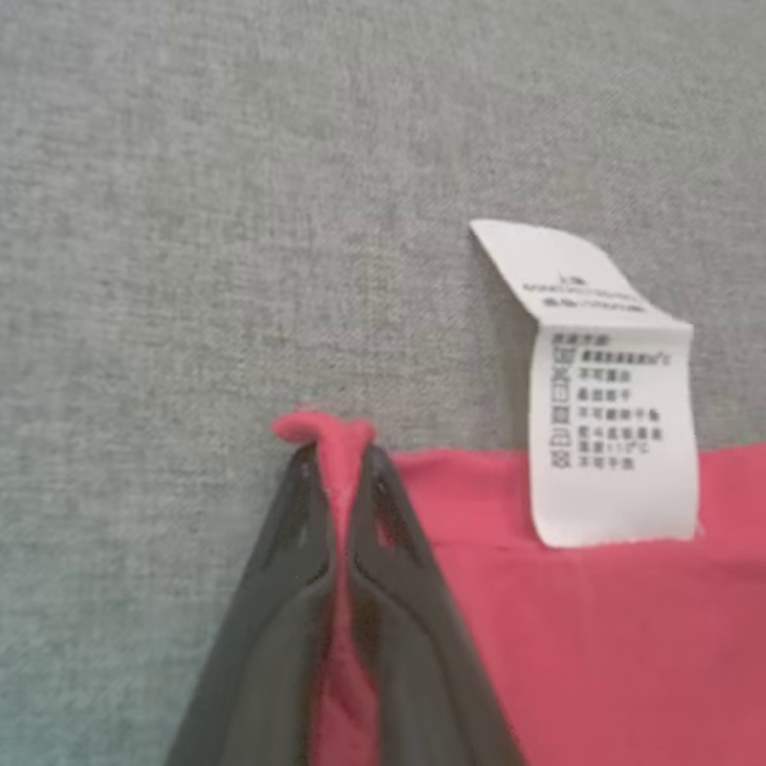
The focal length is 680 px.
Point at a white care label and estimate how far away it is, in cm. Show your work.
Pixel: (612, 425)
Edge pixels: (530, 390), (687, 356)
Size in the image = √((687 − 530)² + (390 − 356)²) = 161 px
Actual size ≈ 2.5 cm
Depth = focal length × actual size / size in the image = 680 × 2.5 / 161 = 10.6 cm
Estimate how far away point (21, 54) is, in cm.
10.4
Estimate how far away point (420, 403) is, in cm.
10.7
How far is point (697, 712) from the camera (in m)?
0.10
